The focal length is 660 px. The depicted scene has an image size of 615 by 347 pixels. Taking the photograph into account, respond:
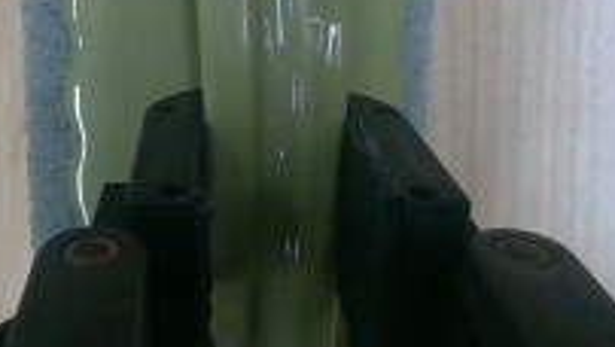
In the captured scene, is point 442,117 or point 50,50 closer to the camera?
point 50,50

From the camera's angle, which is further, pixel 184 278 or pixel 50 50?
pixel 50 50

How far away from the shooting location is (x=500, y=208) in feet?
0.623

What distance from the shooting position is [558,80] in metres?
0.183

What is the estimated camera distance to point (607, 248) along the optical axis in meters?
0.187

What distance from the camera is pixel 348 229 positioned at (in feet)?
0.307

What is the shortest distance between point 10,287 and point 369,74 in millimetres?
169

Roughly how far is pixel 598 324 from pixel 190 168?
45 millimetres

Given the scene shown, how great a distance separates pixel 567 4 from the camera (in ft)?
0.591

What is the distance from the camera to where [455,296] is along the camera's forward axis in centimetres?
7.9

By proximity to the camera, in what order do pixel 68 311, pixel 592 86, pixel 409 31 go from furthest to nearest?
pixel 592 86, pixel 409 31, pixel 68 311

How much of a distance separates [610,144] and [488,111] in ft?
0.100

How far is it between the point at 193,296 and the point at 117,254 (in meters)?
0.011

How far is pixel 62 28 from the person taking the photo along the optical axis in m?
0.097

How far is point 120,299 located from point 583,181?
0.494ft

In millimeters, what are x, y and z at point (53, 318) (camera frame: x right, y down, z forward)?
(-24, 14, 61)

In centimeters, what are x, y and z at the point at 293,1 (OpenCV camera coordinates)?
(-0.2, -2.3, 8.8)

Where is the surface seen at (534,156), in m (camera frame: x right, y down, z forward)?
(0.059, -0.005, 0.187)

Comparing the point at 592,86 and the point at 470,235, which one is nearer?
the point at 470,235

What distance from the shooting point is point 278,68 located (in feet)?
0.293

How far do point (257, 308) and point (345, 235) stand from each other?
0.017 m

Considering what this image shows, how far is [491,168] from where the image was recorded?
189mm

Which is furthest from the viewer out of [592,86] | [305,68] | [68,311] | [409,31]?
[592,86]
